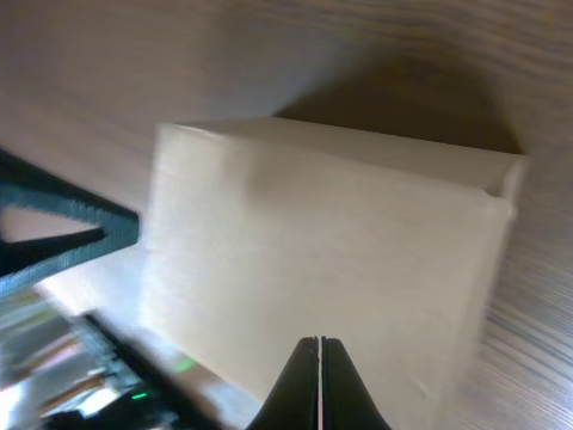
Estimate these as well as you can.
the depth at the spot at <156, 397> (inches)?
21.7
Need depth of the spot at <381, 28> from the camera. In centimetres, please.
24.2
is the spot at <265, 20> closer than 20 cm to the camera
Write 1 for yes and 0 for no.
0
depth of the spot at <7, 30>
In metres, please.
0.569
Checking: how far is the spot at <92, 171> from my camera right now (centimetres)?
52.8
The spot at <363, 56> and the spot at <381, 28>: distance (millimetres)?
21
